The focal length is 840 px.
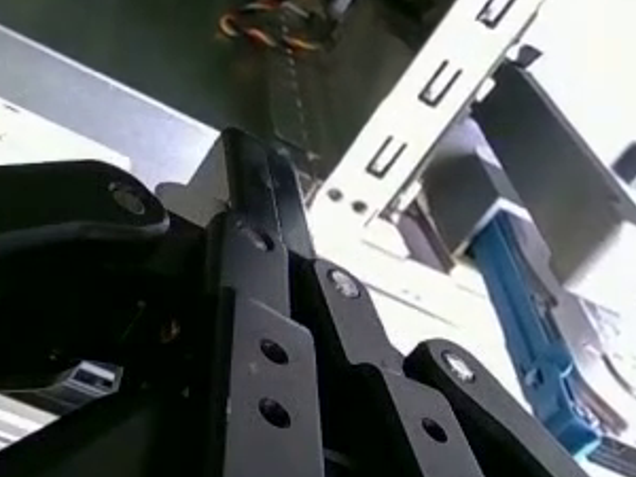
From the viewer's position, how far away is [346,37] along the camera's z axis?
0.877 feet

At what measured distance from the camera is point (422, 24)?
0.656 ft

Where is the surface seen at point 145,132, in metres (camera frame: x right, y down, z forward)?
(-0.045, -0.027, 0.213)

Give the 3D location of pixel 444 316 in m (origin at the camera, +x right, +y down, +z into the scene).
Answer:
(0.066, 0.042, 0.461)

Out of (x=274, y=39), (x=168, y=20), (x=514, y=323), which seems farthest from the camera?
(x=514, y=323)

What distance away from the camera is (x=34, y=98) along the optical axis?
0.672 feet

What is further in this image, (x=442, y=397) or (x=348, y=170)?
(x=348, y=170)

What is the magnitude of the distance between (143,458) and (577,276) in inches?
8.44

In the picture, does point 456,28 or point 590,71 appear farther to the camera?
point 590,71

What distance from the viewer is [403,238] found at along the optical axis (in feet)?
0.98

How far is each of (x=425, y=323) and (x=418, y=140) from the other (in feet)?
0.88

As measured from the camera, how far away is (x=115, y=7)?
242 millimetres

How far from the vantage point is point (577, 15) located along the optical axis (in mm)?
367

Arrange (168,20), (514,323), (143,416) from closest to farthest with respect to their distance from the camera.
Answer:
(143,416)
(168,20)
(514,323)

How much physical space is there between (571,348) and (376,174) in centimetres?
14.8

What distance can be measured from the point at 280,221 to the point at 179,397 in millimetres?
46

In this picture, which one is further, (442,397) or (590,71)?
(590,71)

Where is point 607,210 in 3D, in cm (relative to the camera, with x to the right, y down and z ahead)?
(8.9, -0.9, 27.2)

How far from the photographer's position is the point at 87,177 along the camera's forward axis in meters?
0.11

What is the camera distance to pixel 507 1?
18.8 centimetres

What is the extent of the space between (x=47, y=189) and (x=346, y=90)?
5.98 inches

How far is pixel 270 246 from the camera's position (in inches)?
4.70

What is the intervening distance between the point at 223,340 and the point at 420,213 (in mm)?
243
